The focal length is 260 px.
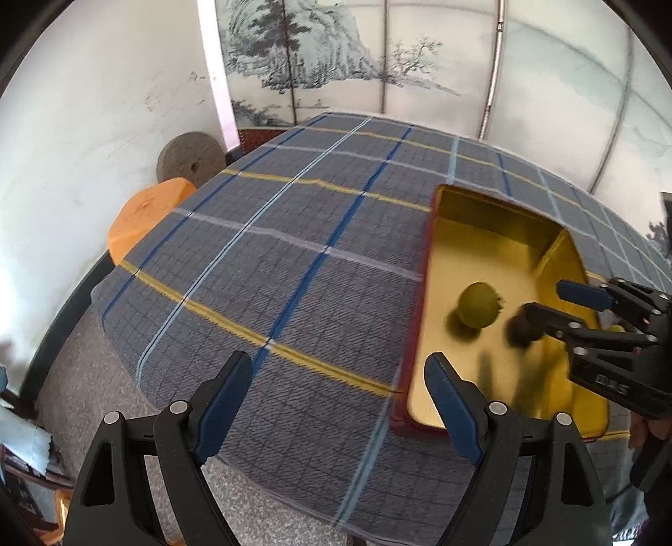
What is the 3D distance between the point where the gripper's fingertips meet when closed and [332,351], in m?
0.06

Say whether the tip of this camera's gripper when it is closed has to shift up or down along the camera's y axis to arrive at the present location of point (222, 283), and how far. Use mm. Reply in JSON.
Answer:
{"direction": "up", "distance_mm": 36}

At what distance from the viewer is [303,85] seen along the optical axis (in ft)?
3.31

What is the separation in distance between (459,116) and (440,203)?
776mm

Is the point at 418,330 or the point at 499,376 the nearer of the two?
the point at 418,330

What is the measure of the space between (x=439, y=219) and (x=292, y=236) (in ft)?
0.55

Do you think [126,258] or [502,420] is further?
[126,258]

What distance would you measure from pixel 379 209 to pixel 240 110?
60.39 inches

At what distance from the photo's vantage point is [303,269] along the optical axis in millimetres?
238

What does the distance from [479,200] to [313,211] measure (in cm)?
19.0

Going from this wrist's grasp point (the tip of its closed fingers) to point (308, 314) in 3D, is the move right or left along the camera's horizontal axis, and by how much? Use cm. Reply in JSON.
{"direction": "left", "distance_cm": 2.3}

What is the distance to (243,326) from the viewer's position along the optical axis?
203mm

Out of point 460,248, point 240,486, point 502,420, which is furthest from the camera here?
point 460,248

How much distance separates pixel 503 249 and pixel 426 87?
885 mm

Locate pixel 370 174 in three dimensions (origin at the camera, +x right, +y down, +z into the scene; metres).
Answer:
(0.048, -0.157, 0.342)

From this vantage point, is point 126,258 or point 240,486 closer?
point 240,486

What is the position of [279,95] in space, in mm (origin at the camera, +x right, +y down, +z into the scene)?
(-309, -1021, 1101)

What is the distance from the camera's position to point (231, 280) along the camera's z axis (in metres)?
0.23

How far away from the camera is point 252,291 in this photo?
225 millimetres

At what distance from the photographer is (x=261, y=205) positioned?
0.30 m

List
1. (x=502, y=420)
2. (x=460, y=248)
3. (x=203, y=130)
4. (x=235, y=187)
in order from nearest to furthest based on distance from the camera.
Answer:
(x=502, y=420) → (x=460, y=248) → (x=235, y=187) → (x=203, y=130)

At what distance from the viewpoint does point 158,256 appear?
25.8 centimetres

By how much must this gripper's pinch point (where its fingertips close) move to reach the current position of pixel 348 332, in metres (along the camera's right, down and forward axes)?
(0.010, 0.003, 0.068)

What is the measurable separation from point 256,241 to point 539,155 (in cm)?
96.2

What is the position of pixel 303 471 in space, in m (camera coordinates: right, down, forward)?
(-0.022, 0.123, 0.136)

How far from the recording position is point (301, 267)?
24.0cm

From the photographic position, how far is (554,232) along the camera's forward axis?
0.713 ft
